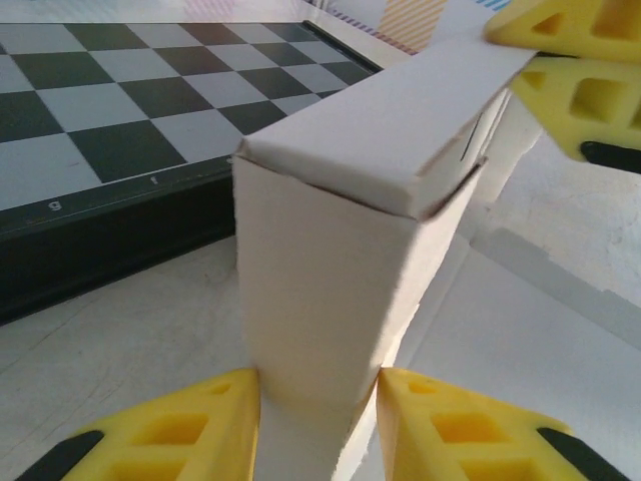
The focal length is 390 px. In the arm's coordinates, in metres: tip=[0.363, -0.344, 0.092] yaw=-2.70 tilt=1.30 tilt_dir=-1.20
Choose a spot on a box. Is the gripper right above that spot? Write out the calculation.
Box: at (341, 251)
Spot straight below the gripper: (318, 390)
Gap right in the picture: about -0.009 m (as if seen from straight overhead; perspective puts the point's pixel right of the landing spot)
Gap up in the picture: about -0.003 m
Picture right, in the arm's axes = (cos(yaw), sin(yaw)) = (cos(-2.70), sin(-2.70)) = (-0.904, -0.427)
Picture up, in the arm's axes = (-sin(yaw), cos(yaw)) = (0.427, -0.904)
Move = gap right * picture right + gap up * picture up = -0.009 * (-0.904, -0.427) + (-0.003) * (0.427, -0.904) = (0.007, 0.007) m
Goal = tip + move = (0.363, -0.344) + (0.007, 0.007) = (0.370, -0.337) m
Length of the move = sqrt(0.007^2 + 0.007^2) = 0.010 m
Lined up (within 0.02 m)? 0.010 < 0.02, so yes
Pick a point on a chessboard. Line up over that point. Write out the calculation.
Chessboard: at (130, 100)
Spot straight below the gripper: (318, 390)
Gap right in the picture: about -0.098 m
Gap up in the picture: about 0.162 m
Picture right, in the arm's axes = (cos(yaw), sin(yaw)) = (cos(-2.70), sin(-2.70)) = (-0.904, -0.427)
Picture up, in the arm's axes = (-sin(yaw), cos(yaw)) = (0.427, -0.904)
Move = gap right * picture right + gap up * picture up = -0.098 * (-0.904, -0.427) + 0.162 * (0.427, -0.904) = (0.158, -0.105) m
Goal = tip + move = (0.363, -0.344) + (0.158, -0.105) = (0.521, -0.449) m
Length of the move = sqrt(0.158^2 + (-0.105)^2) = 0.190 m
Lined up before the move (within 0.02 m)? 0.190 >= 0.02, so no
